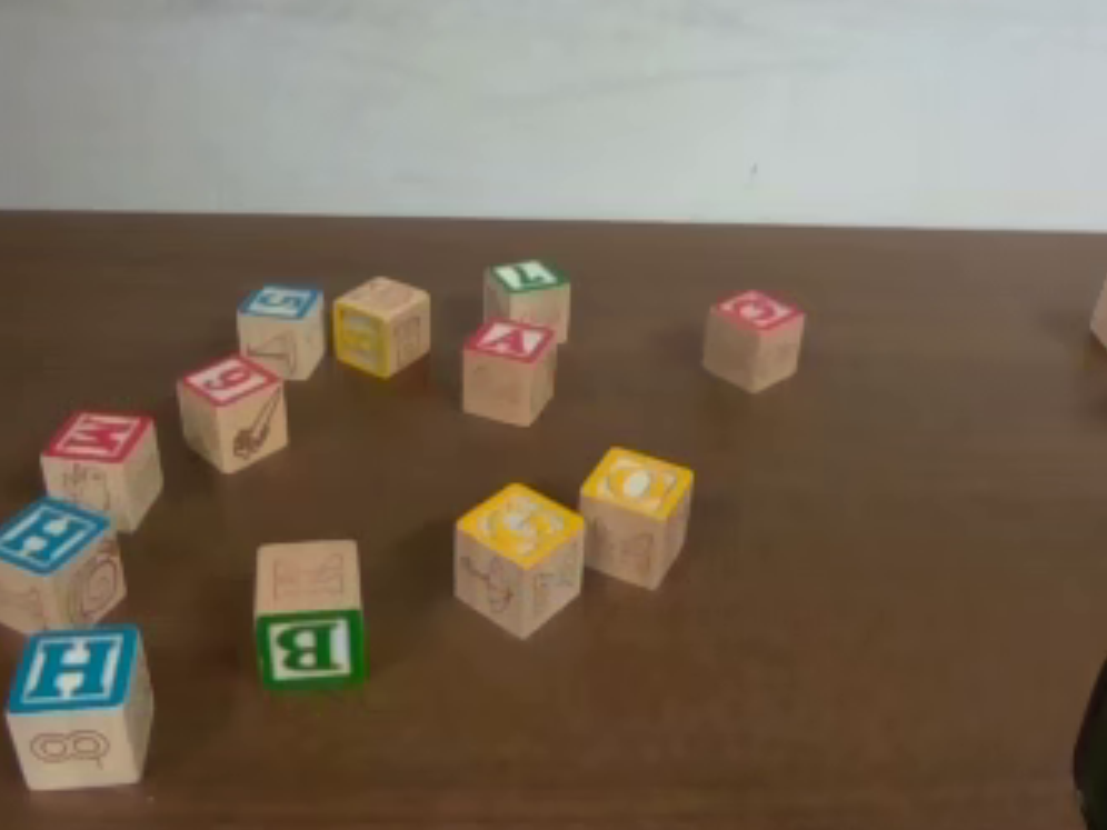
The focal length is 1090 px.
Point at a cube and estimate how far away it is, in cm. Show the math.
Position in the image: (635, 491)
Edge pixels: (612, 574), (651, 457)
Size in pixels = √((651 − 612)² + (574 − 457)²) = 123 px
True size ≈ 4.1 cm
Depth = focal length × true size / size in pixels = 1090 × 4.1 / 123 = 36.3 cm
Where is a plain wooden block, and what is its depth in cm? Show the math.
Position in the image: (311, 611)
Edge pixels: (304, 545), (314, 688)
Size in pixels = √((314 − 304)² + (688 − 545)²) = 143 px
True size ≈ 4.1 cm
Depth = focal length × true size / size in pixels = 1090 × 4.1 / 143 = 31.3 cm
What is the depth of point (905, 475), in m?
0.411
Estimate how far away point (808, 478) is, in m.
0.408
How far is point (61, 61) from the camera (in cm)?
57.8
